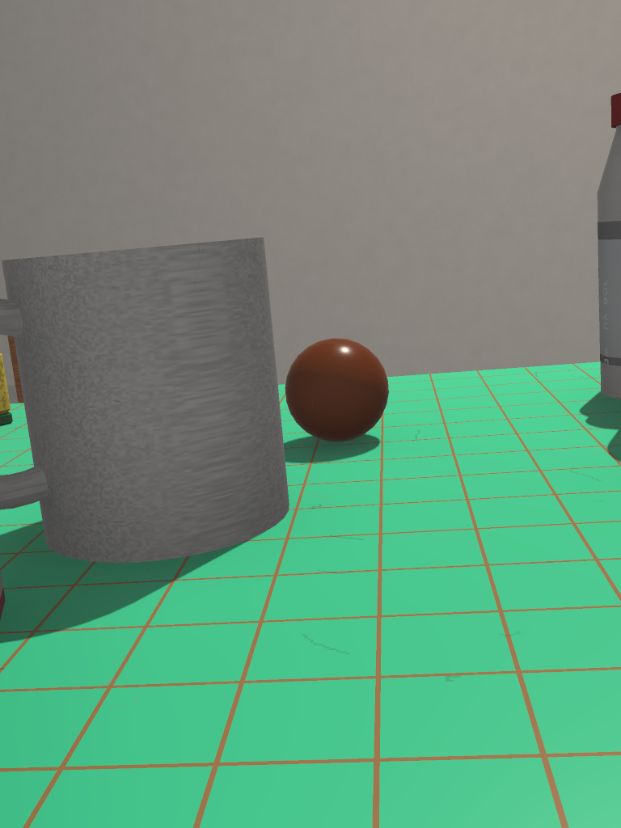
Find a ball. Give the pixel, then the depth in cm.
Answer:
(336, 390), 33.8 cm

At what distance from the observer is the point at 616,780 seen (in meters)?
0.133

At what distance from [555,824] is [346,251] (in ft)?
11.427

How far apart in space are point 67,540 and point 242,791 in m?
0.129

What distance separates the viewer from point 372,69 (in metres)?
3.347

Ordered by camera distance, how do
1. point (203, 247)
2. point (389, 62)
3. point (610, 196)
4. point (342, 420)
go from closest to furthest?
point (203, 247) < point (342, 420) < point (610, 196) < point (389, 62)

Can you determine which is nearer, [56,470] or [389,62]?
[56,470]

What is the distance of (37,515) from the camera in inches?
11.65

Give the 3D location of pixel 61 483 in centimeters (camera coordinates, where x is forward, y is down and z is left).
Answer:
(24.7, 2.0, 7.1)

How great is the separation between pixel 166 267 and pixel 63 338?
0.034 meters

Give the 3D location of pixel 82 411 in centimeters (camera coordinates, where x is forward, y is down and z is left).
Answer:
(23.7, -0.1, 6.2)

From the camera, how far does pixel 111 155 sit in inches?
146.36

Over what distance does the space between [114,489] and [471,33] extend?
11.067 feet

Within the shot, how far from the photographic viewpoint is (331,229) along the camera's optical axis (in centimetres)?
352.8

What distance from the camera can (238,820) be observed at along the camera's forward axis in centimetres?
13.2

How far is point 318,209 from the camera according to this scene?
3.523m

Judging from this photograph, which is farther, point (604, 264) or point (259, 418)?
point (604, 264)

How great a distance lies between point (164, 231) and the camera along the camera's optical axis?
12.229 ft
